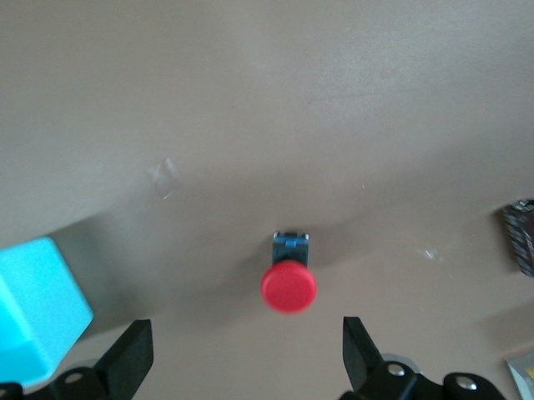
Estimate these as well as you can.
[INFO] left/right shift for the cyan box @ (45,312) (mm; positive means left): 174
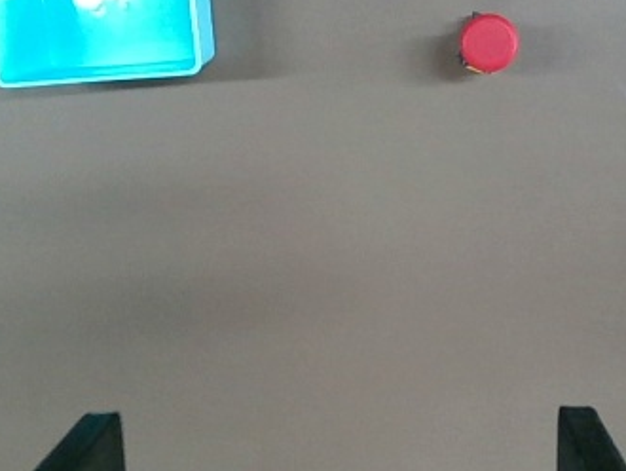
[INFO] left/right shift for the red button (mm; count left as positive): -75
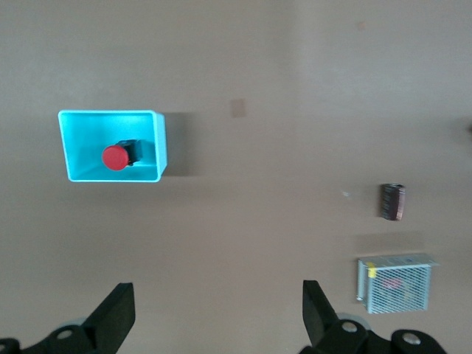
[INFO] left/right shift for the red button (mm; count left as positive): 175
